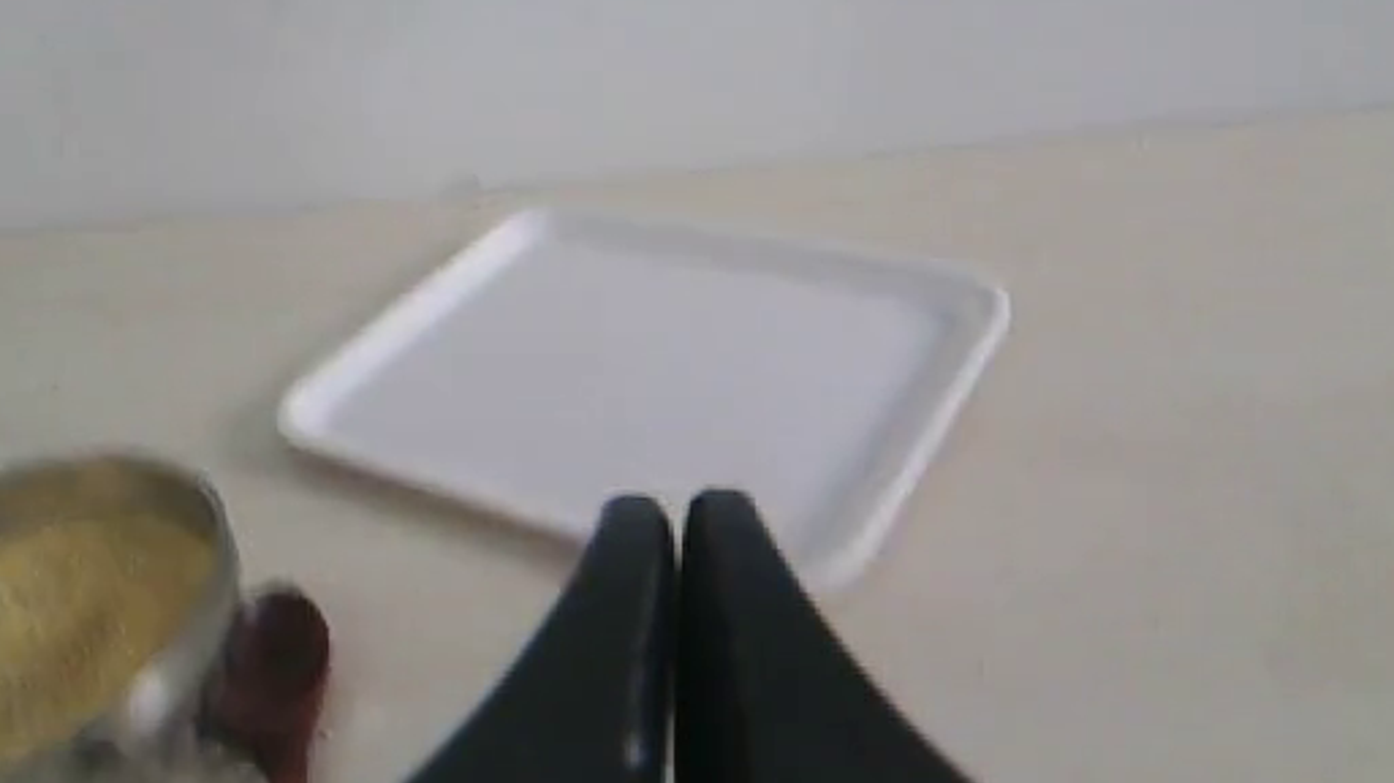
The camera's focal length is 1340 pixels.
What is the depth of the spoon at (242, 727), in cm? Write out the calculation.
Actual size ≈ 3.1 cm
Edges: (204, 725), (313, 731)
Size in pixels = √((313 − 204)² + (731 − 725)²) = 109 px
Distance from the camera = focal length × actual size / size in pixels = 1340 × 3.1 / 109 = 38.1 cm
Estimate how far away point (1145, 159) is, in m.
0.66
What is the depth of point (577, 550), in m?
0.47
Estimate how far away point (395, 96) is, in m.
0.71
